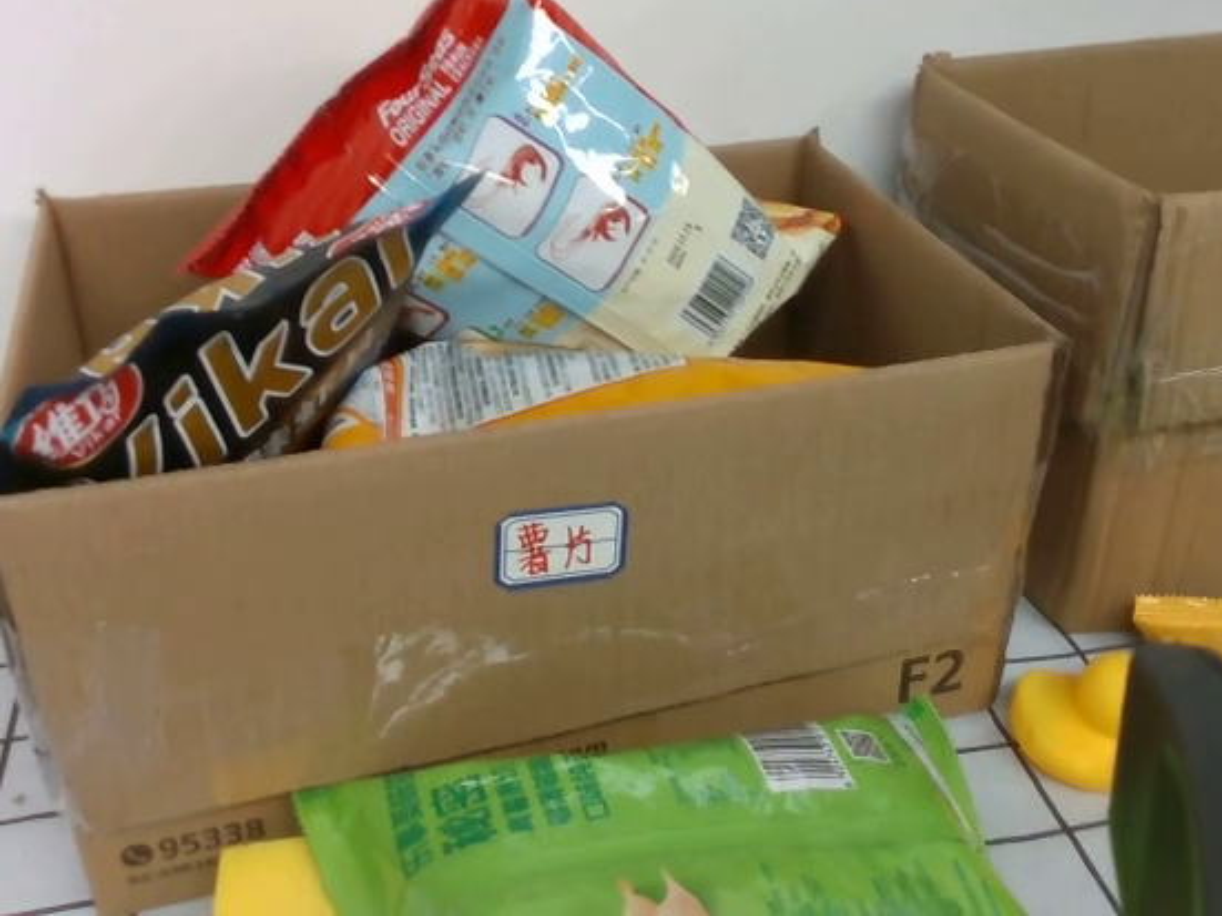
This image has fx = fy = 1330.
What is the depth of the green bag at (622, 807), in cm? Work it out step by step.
Real size ≈ 20.1 cm
Endpoints: (298, 807), (972, 807)
Size in pixels = 972 − 298 = 674 px
Distance = focal length × real size ÷ size in pixels = 1330 × 20.1 ÷ 674 = 39.7 cm
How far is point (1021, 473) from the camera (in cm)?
42.9
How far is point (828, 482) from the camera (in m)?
0.400
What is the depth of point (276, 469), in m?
0.336
